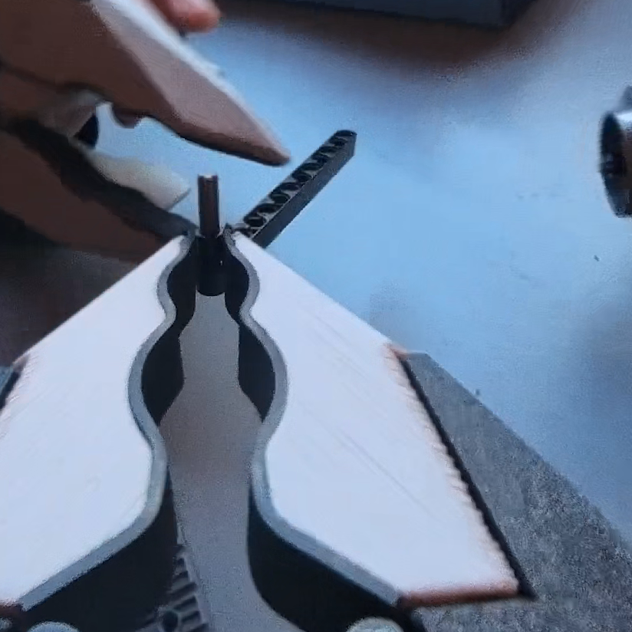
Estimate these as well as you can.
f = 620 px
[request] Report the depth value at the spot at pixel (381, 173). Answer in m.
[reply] 0.283 m
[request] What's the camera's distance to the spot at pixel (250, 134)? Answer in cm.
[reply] 15.2 cm
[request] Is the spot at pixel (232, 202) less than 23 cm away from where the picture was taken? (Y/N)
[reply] N
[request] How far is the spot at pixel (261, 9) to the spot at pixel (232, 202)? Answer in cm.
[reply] 19.3 cm
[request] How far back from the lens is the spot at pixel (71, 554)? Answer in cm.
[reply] 6.4 cm
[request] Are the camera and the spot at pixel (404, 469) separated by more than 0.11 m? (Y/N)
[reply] N
